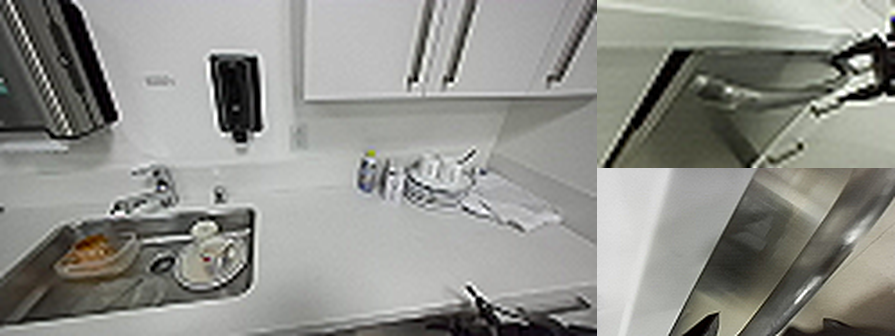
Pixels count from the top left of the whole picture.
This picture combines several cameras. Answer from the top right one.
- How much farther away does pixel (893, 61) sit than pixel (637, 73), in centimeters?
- about 33 centimeters
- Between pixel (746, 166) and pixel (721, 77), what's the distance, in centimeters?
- about 63 centimeters
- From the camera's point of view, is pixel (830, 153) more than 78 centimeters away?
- yes
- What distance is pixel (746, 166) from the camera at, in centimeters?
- about 107 centimeters
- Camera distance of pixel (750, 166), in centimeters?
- about 111 centimeters
